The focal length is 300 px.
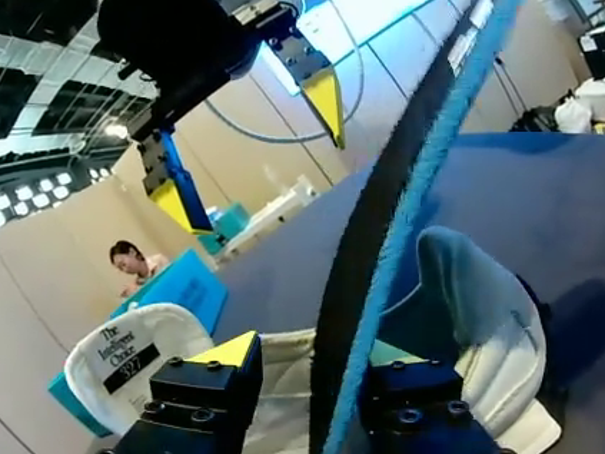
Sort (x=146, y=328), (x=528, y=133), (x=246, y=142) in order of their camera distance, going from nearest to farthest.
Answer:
(x=146, y=328) → (x=528, y=133) → (x=246, y=142)

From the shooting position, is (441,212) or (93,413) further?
(441,212)

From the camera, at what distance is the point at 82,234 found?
2013mm

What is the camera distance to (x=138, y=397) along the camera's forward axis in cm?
11.5

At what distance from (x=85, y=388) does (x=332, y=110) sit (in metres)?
0.17

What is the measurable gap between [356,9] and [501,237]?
4.969 ft

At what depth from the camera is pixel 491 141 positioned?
0.43 m

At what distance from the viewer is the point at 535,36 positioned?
4.980 feet

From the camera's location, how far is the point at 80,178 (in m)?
5.22

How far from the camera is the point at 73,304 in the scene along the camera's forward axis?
165.4 centimetres

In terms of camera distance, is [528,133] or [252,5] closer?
[252,5]

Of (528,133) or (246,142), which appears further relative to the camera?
(246,142)

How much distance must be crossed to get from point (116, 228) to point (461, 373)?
9.257 ft

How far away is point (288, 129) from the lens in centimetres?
212.8

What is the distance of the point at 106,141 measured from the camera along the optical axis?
5.61 metres

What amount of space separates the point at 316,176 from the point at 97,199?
1979 mm

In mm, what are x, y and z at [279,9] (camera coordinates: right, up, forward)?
(-14, 128, 145)

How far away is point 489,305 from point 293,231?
28.18 inches

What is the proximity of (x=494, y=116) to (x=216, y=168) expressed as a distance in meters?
2.23

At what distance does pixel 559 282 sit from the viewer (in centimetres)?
15.8

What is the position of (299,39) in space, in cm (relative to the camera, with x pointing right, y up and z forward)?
(-0.2, 10.5, 14.7)

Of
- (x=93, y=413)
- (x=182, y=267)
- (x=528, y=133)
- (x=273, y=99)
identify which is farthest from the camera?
(x=273, y=99)

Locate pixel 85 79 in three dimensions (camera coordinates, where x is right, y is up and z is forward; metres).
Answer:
(-4.049, 2.686, 4.034)
